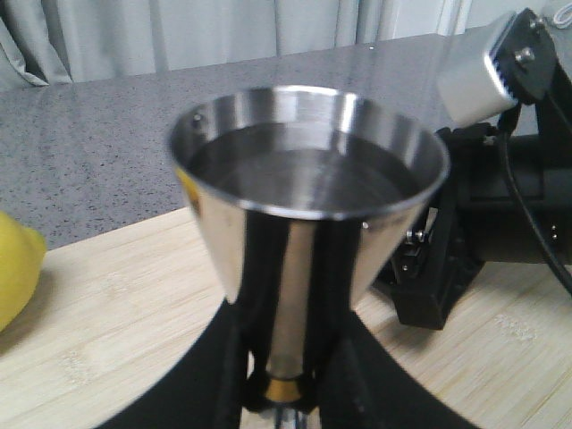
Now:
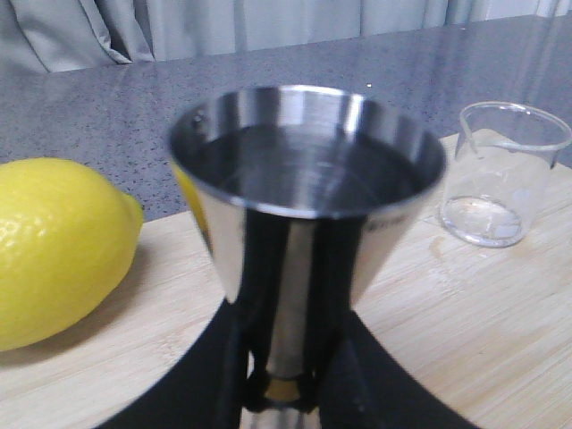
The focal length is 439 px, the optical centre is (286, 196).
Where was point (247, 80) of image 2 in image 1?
[166, 101]
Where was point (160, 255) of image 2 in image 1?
[64, 280]
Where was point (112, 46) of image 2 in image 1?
[27, 69]
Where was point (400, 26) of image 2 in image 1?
[315, 45]
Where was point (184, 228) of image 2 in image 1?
[91, 252]
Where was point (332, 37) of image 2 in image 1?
[250, 56]
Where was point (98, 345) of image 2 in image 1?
[4, 364]
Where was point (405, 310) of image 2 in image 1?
hidden
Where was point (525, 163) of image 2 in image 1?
hidden
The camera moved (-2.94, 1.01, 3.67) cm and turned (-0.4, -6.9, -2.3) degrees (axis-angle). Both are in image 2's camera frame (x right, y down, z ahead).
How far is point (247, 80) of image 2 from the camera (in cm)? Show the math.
Same point in image 1: (166, 101)
Lens distortion: small
Without the rotation = (166, 101) rotated by (0.4, 6.9, 2.3) degrees = (225, 97)
Disparity in x = 225 - 247 = -22 px
Pixels from centre = 225 - 286 = -61 px
Depth = (focal length * move right - pixels from centre * move ahead) / disparity = (439 * (-2.94) - (-61) * 3.67) / (-22) = (-1290.66 - (-223.87)) / (-22) = -1066.79 / (-22) = 48.5 cm
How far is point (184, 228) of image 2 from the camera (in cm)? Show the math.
Same point in image 1: (91, 252)
Lens distortion: small
Without the rotation = (91, 252) rotated by (0.4, 6.9, 2.3) degrees = (150, 240)
Disparity in x = 150 - 184 = -34 px
Pixels from centre = 150 - 286 = -136 px
Depth = (focal length * move right - pixels from centre * move ahead) / disparity = (439 * (-2.94) - (-136) * 3.67) / (-34) = (-1290.66 - (-499.12)) / (-34) = -791.54 / (-34) = 23.3 cm
